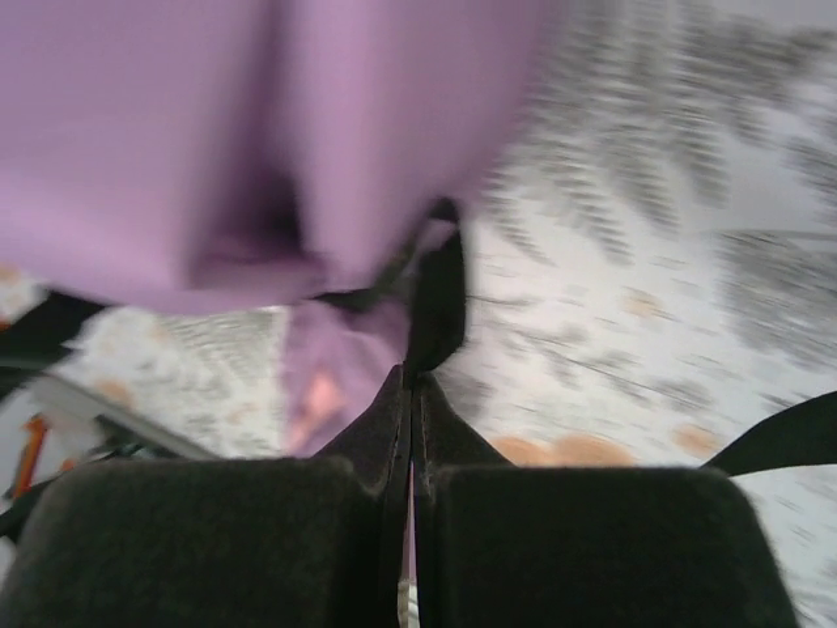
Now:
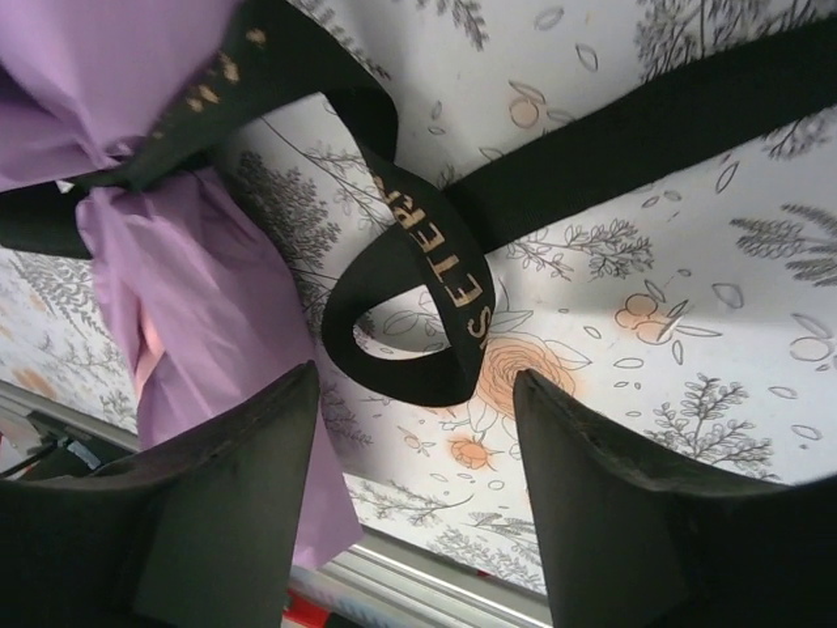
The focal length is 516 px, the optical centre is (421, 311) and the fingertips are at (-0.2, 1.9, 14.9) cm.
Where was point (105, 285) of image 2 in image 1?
[290, 361]
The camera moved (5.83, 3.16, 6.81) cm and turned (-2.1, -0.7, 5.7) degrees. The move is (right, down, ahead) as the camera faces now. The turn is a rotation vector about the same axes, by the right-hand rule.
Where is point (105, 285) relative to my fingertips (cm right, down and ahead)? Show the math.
In image 1: (290, 361)
Lens distortion: small
Corrected for the turn = (290, 361) rotated by (2.1, 0.7, -5.7) degrees = (302, 354)
Shift in x = 302 − 105 = 197 px
Pixels from centre = 302 − 421 = -119 px
Depth = (focal length × move right − pixels from centre × move ahead) / shift = (516 × 5.83 − (-119) × 6.81) / 197 = (3008.28 − (-810.39)) / 197 = 3818.67 / 197 = 19.4 cm
Right of the camera = (x − centre x) × depth / focal length = (105 − 421) × 19.4 / 516 = -11.9 cm
Down from the camera = (y − centre y) × depth / focal length = (285 − 311) × 19.4 / 516 = -1.0 cm
Offset = (right, down, depth) − fingertips = (-11.9, -1.0, 19.4) − (-0.2, 1.9, 14.9) = (-11.7, -2.9, 4.5) cm
Between the fingers? no
